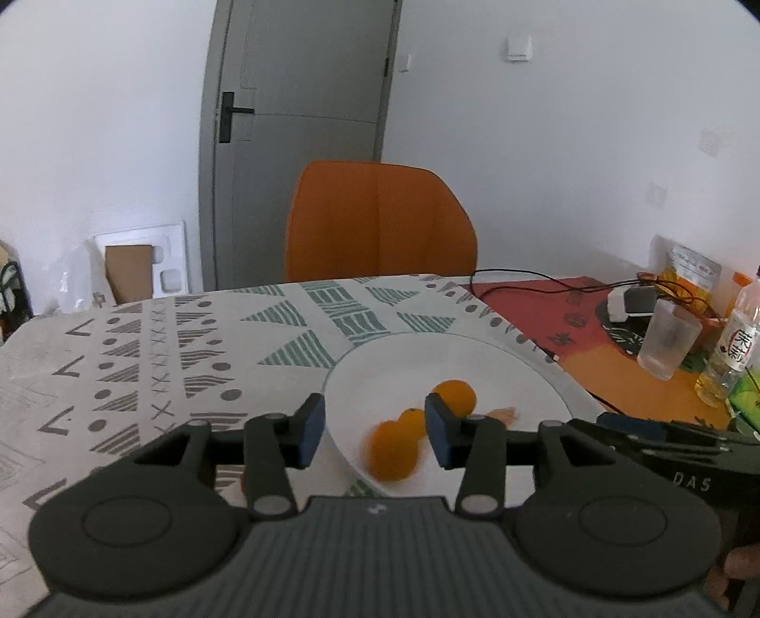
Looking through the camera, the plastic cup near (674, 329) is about 38 centimeters away.
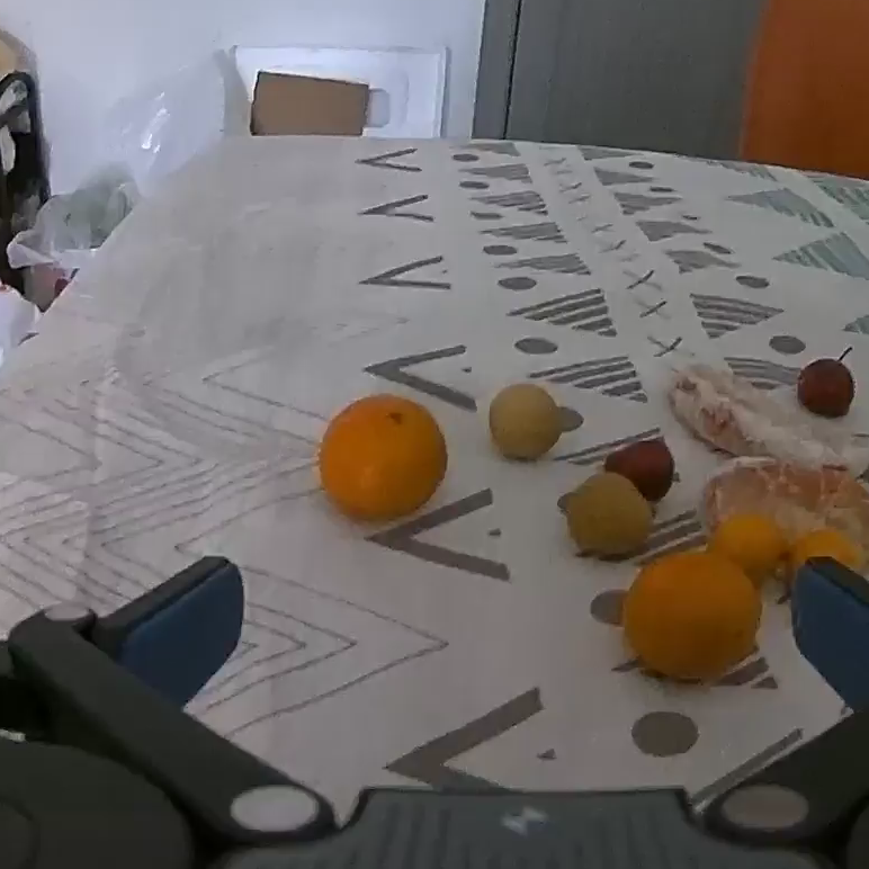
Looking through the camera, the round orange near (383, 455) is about 26 centimeters away.
